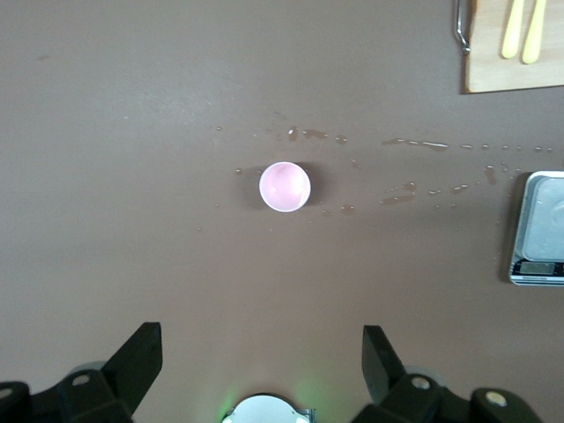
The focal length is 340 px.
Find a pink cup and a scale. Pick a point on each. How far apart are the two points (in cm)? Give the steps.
Pink cup: pixel (285, 187), depth ≈ 55.6 cm
Scale: pixel (538, 260), depth ≈ 57.6 cm
Offset in the image plane ≈ 44.7 cm
Depth offset = 57.6 - 55.6 = 2.0 cm
Total distance = √(offset in the image plane² + depth offset²) = √(44.7² + 2.0²) = 44.7 cm
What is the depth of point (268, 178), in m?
0.543
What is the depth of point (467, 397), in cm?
67.3
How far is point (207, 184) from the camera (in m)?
0.612
